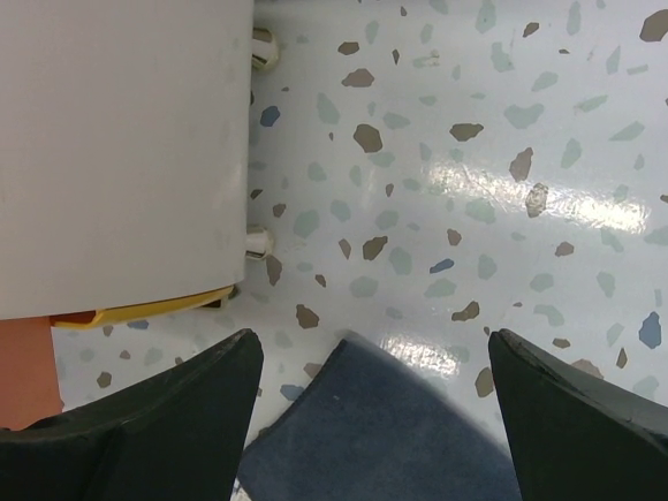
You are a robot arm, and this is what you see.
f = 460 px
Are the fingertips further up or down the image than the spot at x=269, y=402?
up
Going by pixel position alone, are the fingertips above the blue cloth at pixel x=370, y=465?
yes
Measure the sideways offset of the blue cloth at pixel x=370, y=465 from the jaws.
left 0.004 m
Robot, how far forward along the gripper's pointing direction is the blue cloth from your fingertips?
0.020 m
